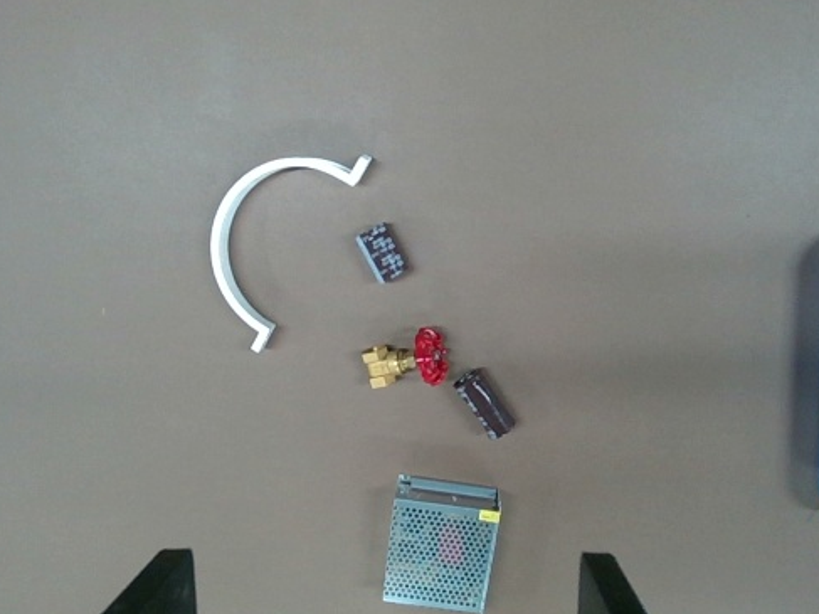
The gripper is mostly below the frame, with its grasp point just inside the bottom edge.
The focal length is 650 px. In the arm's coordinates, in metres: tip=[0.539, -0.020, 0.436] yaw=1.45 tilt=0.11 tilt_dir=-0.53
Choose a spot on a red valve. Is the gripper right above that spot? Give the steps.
Red valve: at (431, 352)
Where the gripper would land: (436, 320)
Offset right in the image ≈ -0.004 m
Offset up in the image ≈ -0.023 m
Image right, in the arm's axes = (cos(yaw), sin(yaw)) = (cos(1.45), sin(1.45)) = (0.121, 0.993)
Image up, in the arm's axes = (-sin(yaw), cos(yaw)) = (-0.993, 0.121)
Move = offset right × image right + offset up × image up = -0.004 × (0.121, 0.993) + (-0.023) × (-0.993, 0.121) = (0.022, -0.007) m
Goal = tip + move = (0.539, -0.020) + (0.022, -0.007) = (0.561, -0.027) m
Distance to move = √(0.022² + (-0.007)²) = 0.023 m
Lined up (within 0.02 m)? 0.023 ≥ 0.02, so no
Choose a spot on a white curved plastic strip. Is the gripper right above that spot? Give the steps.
White curved plastic strip: at (348, 175)
Where the gripper would land: (436, 320)
Offset right in the image ≈ -0.071 m
Offset up in the image ≈ 0.128 m
Image right, in the arm's axes = (cos(yaw), sin(yaw)) = (cos(1.45), sin(1.45)) = (0.121, 0.993)
Image up, in the arm's axes = (-sin(yaw), cos(yaw)) = (-0.993, 0.121)
Move = offset right × image right + offset up × image up = -0.071 × (0.121, 0.993) + 0.128 × (-0.993, 0.121) = (-0.136, -0.055) m
Goal = tip + move = (0.539, -0.020) + (-0.136, -0.055) = (0.403, -0.075) m
Distance to move = √((-0.136)² + (-0.055)²) = 0.147 m
Lined up (within 0.02 m)? 0.147 ≥ 0.02, so no
